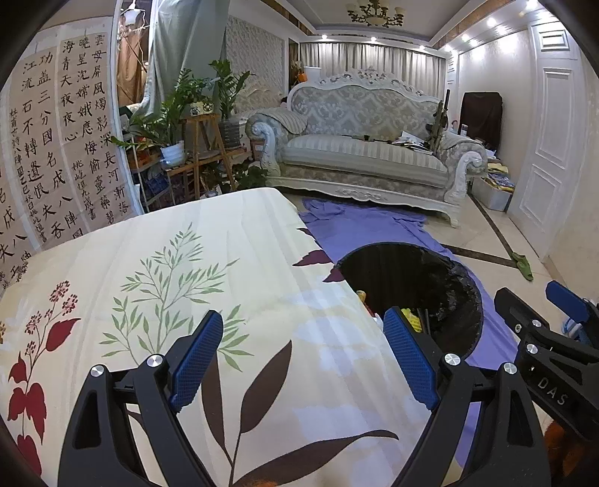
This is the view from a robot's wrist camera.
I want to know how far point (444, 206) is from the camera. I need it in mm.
approximately 1488 mm

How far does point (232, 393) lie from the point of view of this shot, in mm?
approximately 155 mm

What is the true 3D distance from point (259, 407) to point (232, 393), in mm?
approximately 26 mm

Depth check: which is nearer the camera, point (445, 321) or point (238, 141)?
point (445, 321)

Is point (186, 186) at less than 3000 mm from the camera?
yes

